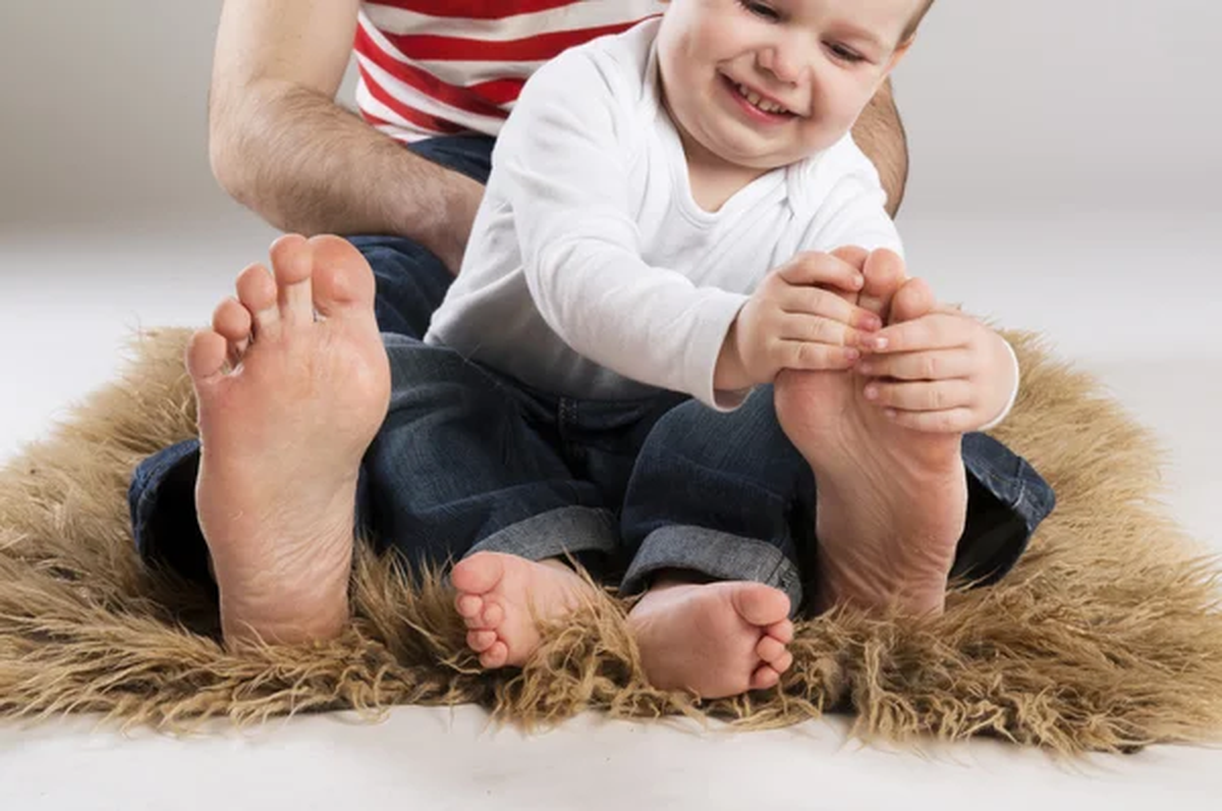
<question>Let me know the depth of the white long-sleeve onesie. Measure in m. Answer in JSON.</question>
<answer>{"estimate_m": 1.75}</answer>
<question>Point [265, 280] is it farther from camera than the adult's blue jeans at [577, 463]? Answer in JSON.</question>
<answer>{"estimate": false}</answer>
<question>The white long-sleeve onesie at [630, 237] from the adult's blue jeans at [577, 463], distance? Measure in m. Answer in JSON.</question>
<answer>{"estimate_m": 0.22}</answer>
